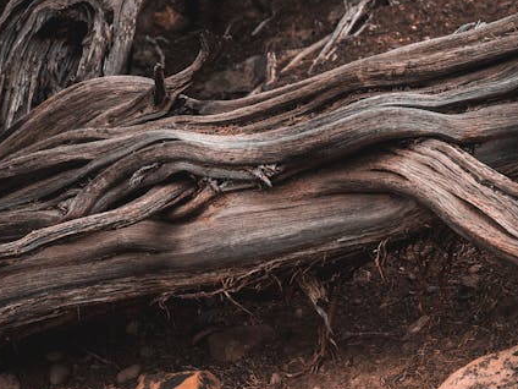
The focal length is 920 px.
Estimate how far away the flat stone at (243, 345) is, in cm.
412.9
